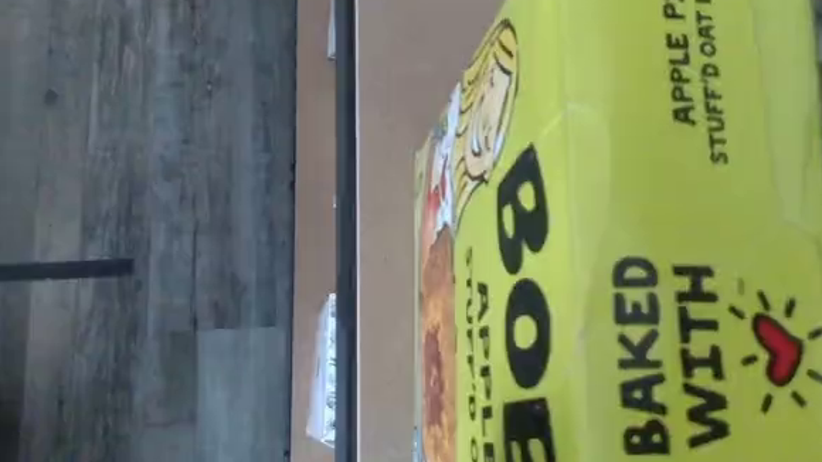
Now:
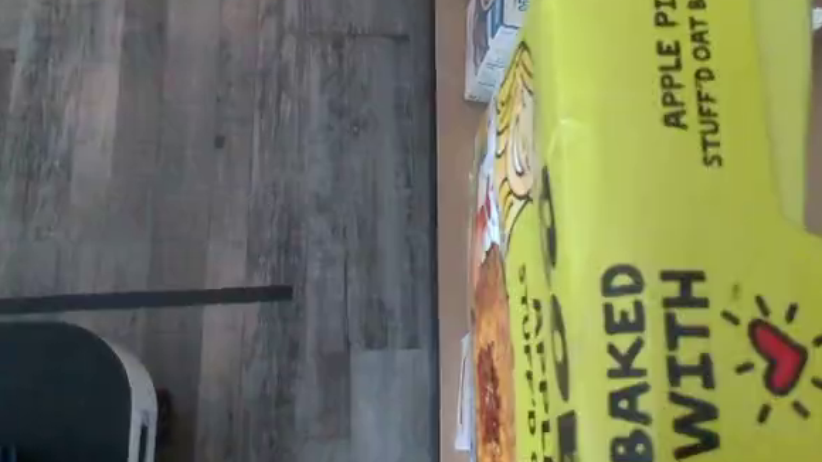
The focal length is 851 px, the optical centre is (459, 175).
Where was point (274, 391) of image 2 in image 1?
[110, 375]
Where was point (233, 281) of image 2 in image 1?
[64, 253]
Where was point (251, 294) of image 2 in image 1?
[85, 268]
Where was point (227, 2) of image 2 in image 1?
out of view
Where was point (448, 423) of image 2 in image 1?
[300, 406]
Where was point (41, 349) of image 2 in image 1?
out of view
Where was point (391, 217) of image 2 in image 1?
[248, 184]
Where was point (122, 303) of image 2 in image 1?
out of view
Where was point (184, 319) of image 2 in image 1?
[6, 296]
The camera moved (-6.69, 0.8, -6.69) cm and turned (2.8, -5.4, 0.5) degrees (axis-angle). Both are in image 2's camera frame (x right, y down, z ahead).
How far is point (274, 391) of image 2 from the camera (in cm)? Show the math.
Same point in image 1: (110, 375)
Lens distortion: small
Without the rotation = (110, 375) rotated by (-2.8, 5.4, -0.5) degrees = (199, 415)
Parallax in x = 199 - 274 = -75 px
Pixels from centre = 199 - 459 = -260 px
Depth = (focal length * move right - pixels from centre * move ahead) / parallax = (851 * (-6.69) - (-260) * (-6.69)) / (-75) = (-5693.19 - 1739.4) / (-75) = -7432.59 / (-75) = 99.1 cm
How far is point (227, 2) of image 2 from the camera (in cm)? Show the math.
Same point in image 1: out of view, so can't triangulate
Depth ~ 116.4 cm
